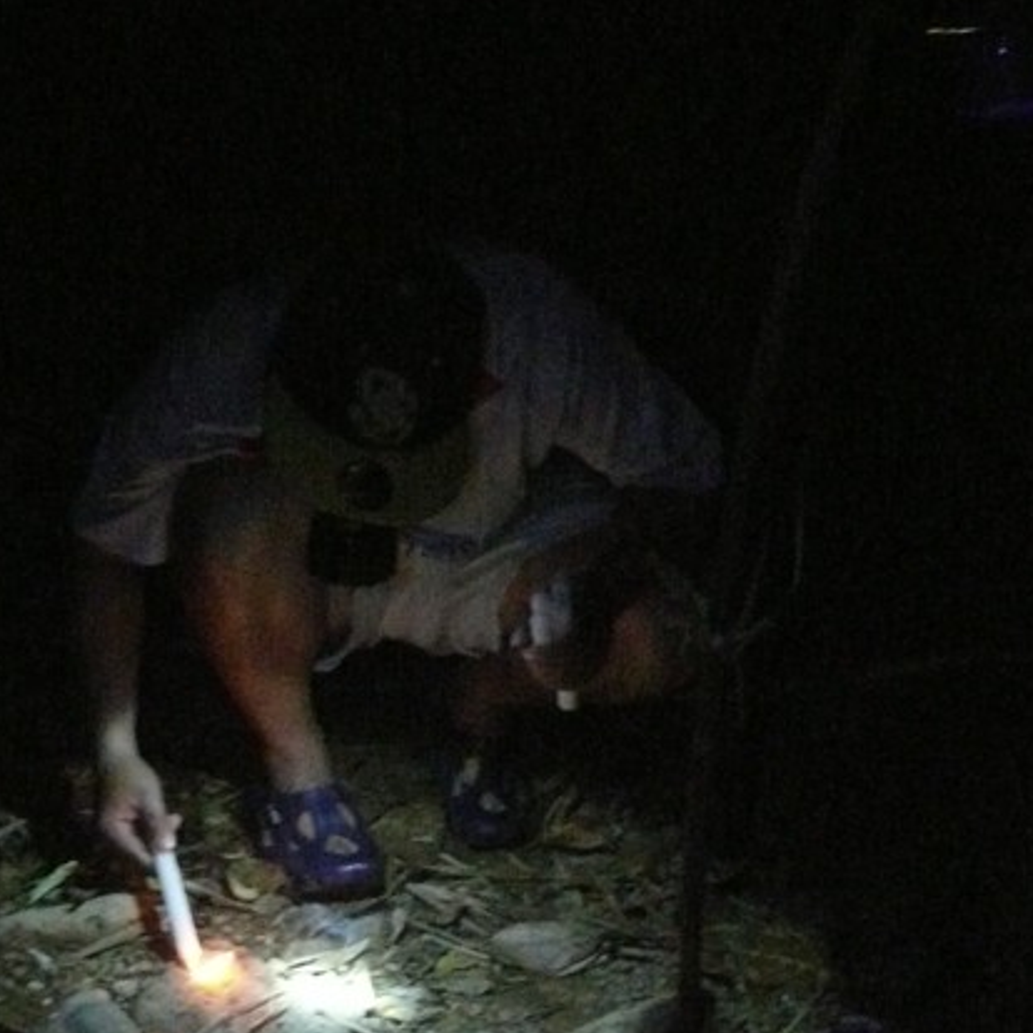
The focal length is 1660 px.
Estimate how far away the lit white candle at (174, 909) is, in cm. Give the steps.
Opposite edges: (160, 848), (192, 975)
Real size: about 34.1 cm
Size in the image = sqrt((192 - 160)^2 + (975 - 848)^2) = 131 px
Distance = focal length * real size / size in the image = 1660 * 34.1 / 131 = 432.1 cm
